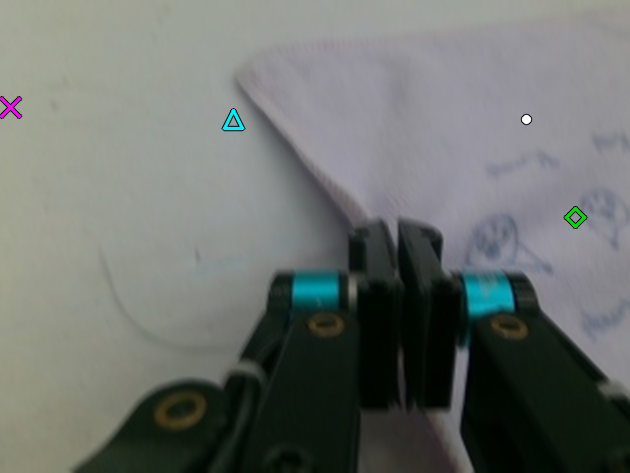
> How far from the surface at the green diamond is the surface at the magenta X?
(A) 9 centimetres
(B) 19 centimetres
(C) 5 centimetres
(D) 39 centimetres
B
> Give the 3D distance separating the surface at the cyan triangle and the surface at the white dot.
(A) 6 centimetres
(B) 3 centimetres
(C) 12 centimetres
C
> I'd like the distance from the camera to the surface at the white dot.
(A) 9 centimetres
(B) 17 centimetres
B
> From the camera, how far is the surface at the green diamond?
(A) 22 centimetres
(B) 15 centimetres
B
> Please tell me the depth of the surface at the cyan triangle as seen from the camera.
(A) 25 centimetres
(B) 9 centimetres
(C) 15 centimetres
C
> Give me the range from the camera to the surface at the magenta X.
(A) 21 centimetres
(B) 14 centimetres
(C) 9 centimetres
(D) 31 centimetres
B
